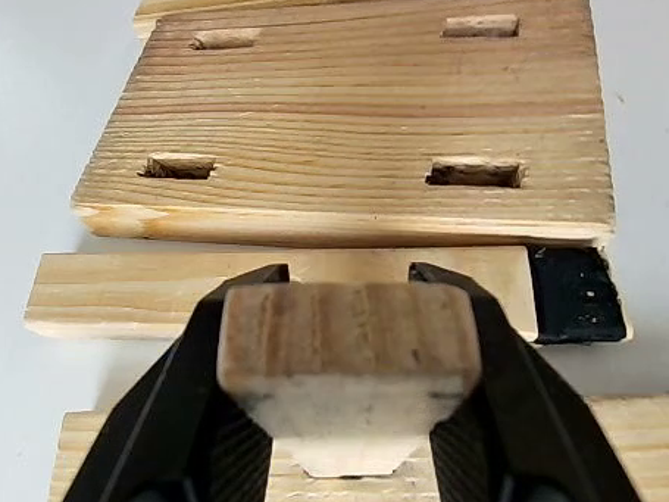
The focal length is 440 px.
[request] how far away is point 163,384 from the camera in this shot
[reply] 6 cm
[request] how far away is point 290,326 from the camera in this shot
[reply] 6 cm
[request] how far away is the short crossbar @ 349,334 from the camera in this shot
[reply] 6 cm
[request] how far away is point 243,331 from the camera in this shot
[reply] 6 cm
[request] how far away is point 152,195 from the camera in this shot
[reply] 19 cm
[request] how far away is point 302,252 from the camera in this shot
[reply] 17 cm
